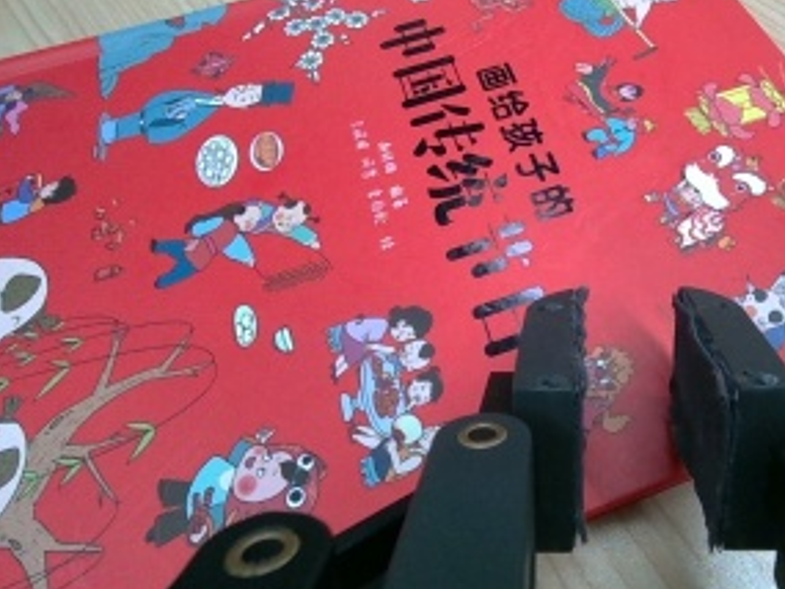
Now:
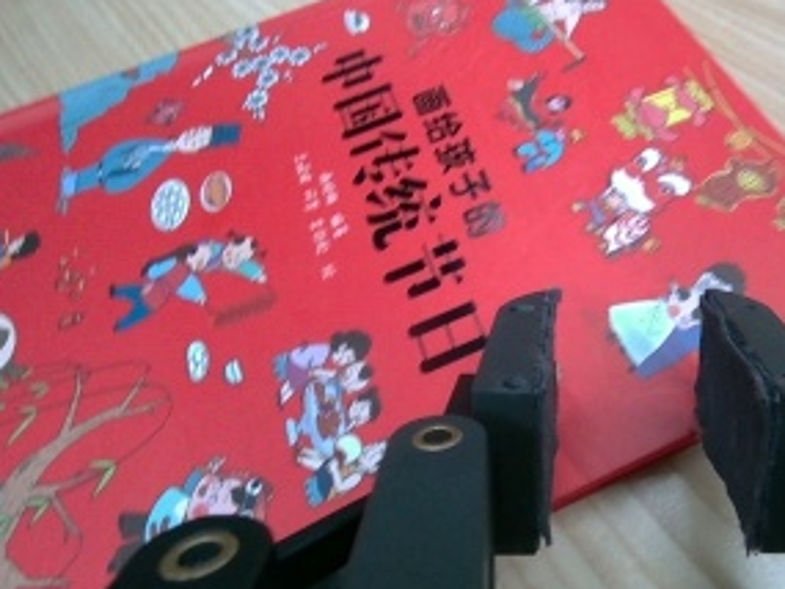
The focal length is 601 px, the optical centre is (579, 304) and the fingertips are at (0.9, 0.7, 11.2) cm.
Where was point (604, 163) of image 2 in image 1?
[677, 156]
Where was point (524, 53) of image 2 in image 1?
[593, 37]
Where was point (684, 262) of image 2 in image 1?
[761, 263]
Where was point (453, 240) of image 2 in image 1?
[520, 222]
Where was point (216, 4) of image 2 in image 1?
out of view
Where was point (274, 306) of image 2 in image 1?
[328, 275]
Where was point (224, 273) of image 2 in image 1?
[274, 236]
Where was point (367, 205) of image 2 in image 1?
[429, 178]
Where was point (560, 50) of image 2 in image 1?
[631, 38]
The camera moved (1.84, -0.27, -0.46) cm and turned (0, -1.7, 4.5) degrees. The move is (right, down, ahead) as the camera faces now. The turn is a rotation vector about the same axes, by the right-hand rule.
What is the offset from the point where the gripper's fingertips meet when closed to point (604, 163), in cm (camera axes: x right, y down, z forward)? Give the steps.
Match in image 1: (677, 156)
Lens distortion: small
Corrected for the turn = (677, 156) rotated by (0, 1.7, -4.5) degrees = (683, 147)
Shift in x = 683 - 604 = 79 px
Pixels from centre = 683 - 579 = 104 px
Depth = (focal length * move right - pixels from centre * move ahead) / shift = (601 * 1.84 - 104 * (-0.46)) / 79 = (1105.84 - (-47.84)) / 79 = 1153.68 / 79 = 14.6 cm
Right of the camera = (x - centre x) * depth / focal length = (604 - 579) * 14.6 / 601 = 0.6 cm
Down from the camera = (y - centre y) * depth / focal length = (163 - 304) * 14.6 / 601 = -3.4 cm
From the fingertips = (right, down, depth) - fingertips = (0.6, -3.4, 14.6) - (0.9, 0.7, 11.2) = (-0.3, -4.1, 3.4) cm
Between the fingers? no
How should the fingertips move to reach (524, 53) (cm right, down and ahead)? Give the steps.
Match in image 1: (593, 37)
Lens distortion: small
Corrected for the turn = (593, 37) rotated by (0, 1.7, -4.5) degrees = (590, 36)
Shift in x = 590 - 524 = 66 px
Pixels from centre = 590 - 579 = 11 px
Depth = (focal length * move right - pixels from centre * move ahead) / shift = (601 * 1.84 - 11 * (-0.46)) / 66 = (1105.84 - (-5.06)) / 66 = 1110.9 / 66 = 16.8 cm
Right of the camera = (x - centre x) * depth / focal length = (524 - 579) * 16.8 / 601 = -1.5 cm
Down from the camera = (y - centre y) * depth / focal length = (53 - 304) * 16.8 / 601 = -7.0 cm
From the fingertips = (right, down, depth) - fingertips = (-1.5, -7.0, 16.8) - (0.9, 0.7, 11.2) = (-2.4, -7.7, 5.6) cm
Between the fingers? no
